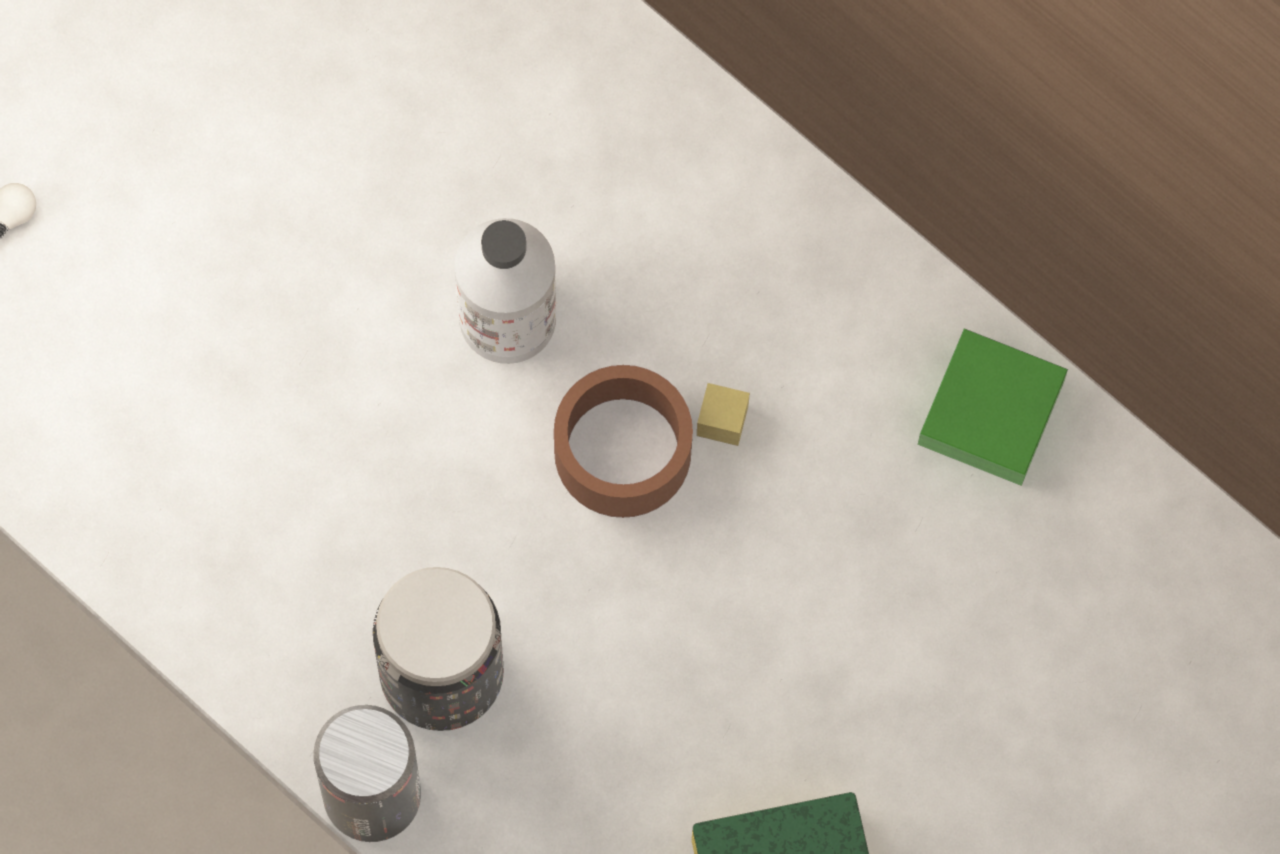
Prompt: Give me the range from the camera to the can seen at (367, 773). (in m) Roughly is fine.
Response: About 3.0 meters.

Prompt: Any idea how far the cube seen at (722, 414) is from the jar seen at (438, 649)? (in m) Roughly is fine.
Response: Approximately 0.3 meters.

Prompt: How far back from the lens is the point at (318, 781)? (in m) Roughly is fine.
Response: 3.1 meters, roughly.

Prompt: The bottle seen at (506, 290) is how far from the camera? (in m) Roughly is fine.
Response: About 3.1 meters.

Prompt: Check if the jar seen at (438, 649) is closer to camera than the point at (328, 839). Answer yes or no.
Response: Yes.

Prompt: Looking at this photo, what's the depth of the cube seen at (722, 414)? (in m) Roughly is fine.
Response: It's about 3.2 meters away.

Prompt: Identify the one closer to the camera: the point at (1106, 375) or the point at (382, 783).
Response: The point at (382, 783).

Prompt: Let me know the depth of the point at (858, 260). (in m) Roughly is fine.
Response: Approximately 3.3 meters.

